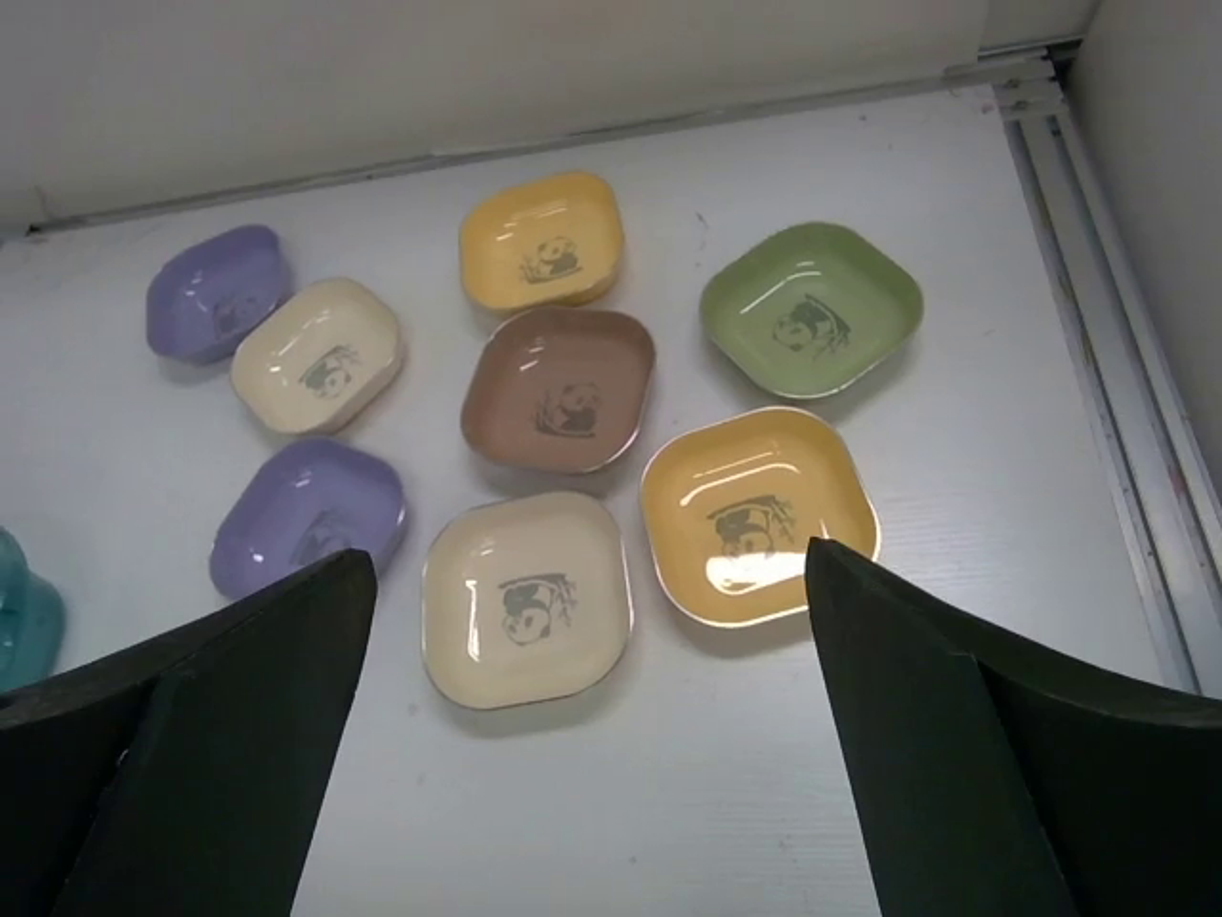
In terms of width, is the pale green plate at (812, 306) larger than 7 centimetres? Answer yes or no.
Yes

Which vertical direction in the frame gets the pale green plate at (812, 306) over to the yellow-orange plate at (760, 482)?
Down

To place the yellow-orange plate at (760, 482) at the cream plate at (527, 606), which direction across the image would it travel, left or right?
Left

